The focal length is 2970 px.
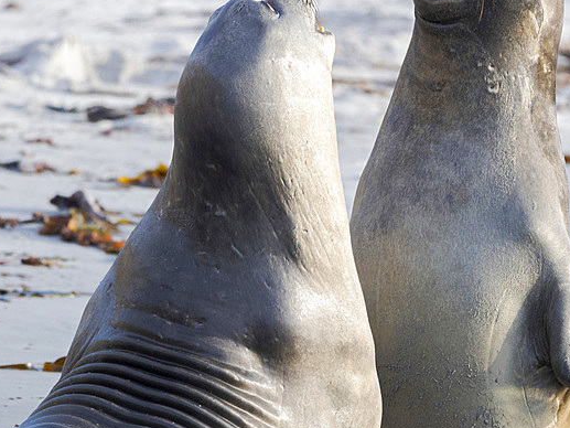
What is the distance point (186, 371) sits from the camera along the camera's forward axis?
708 centimetres

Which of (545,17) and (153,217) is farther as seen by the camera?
(545,17)

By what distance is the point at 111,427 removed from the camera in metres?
6.86

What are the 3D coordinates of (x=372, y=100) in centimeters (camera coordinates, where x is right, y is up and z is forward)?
(86, 111, 2915)

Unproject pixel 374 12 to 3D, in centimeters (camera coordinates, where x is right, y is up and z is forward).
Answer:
(109, 245, 3615)

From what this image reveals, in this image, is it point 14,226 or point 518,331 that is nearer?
point 518,331

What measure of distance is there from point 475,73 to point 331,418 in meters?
2.11

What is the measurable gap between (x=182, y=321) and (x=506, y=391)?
1.78 meters

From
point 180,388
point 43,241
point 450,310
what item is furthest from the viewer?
point 43,241

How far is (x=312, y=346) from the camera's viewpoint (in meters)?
7.23

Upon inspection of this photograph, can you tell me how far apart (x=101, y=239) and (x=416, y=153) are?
8.04 meters

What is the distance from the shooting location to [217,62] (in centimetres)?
730

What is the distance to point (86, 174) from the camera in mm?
21933

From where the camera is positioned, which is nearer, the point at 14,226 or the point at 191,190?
the point at 191,190

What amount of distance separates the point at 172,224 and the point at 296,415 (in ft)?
1.92

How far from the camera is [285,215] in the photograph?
24.3ft

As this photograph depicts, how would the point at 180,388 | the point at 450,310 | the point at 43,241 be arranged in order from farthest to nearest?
the point at 43,241 > the point at 450,310 > the point at 180,388

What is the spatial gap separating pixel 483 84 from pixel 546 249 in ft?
2.21

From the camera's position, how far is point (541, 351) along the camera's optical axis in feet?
28.6

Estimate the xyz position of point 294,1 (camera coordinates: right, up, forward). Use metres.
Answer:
(0.03, 0.55, 7.74)

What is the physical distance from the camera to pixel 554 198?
902 cm

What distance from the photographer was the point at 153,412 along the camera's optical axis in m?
7.00

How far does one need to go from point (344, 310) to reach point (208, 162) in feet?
1.68
